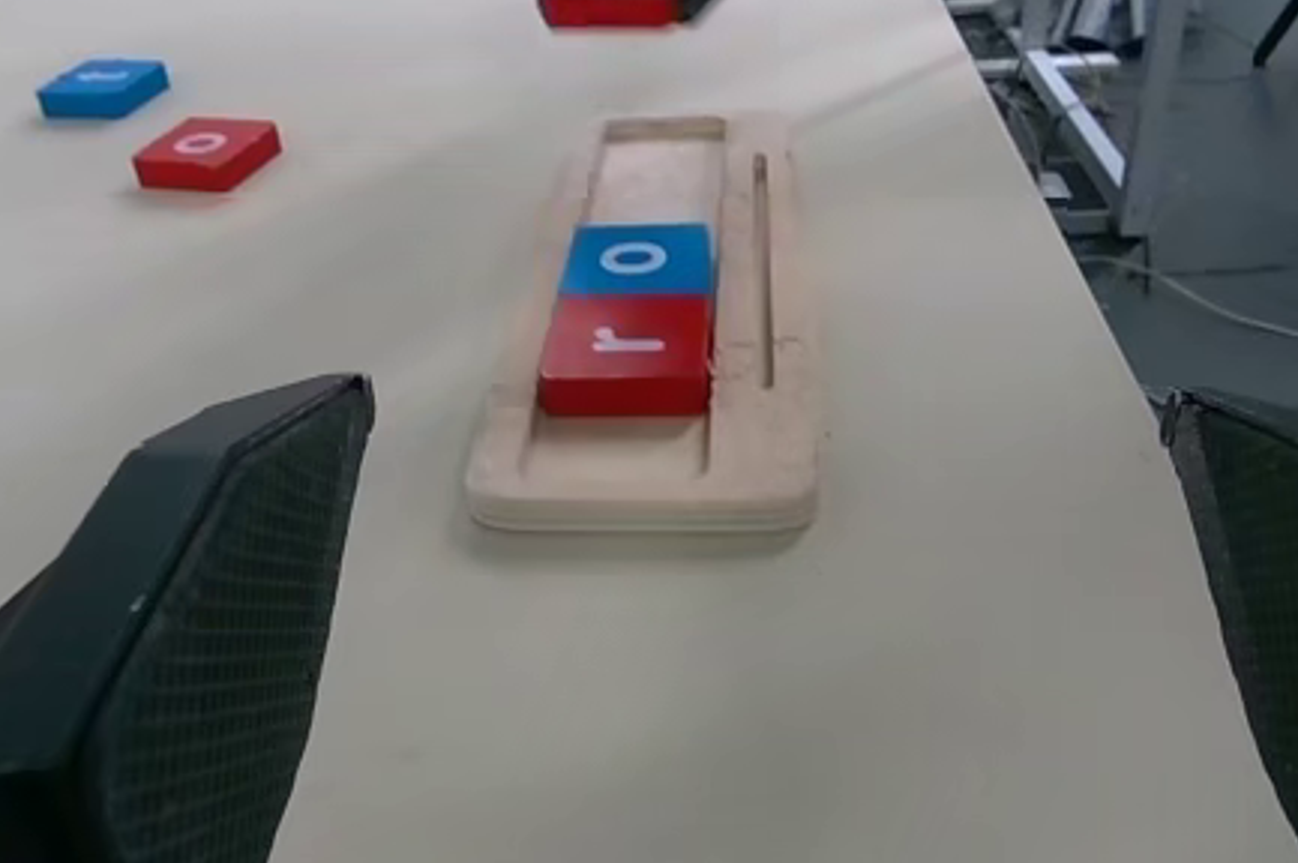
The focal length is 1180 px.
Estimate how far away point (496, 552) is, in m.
0.189
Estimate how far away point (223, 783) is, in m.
0.071
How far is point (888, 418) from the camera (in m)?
0.213
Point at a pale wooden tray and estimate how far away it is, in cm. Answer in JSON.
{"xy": [732, 468], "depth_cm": 19.3}
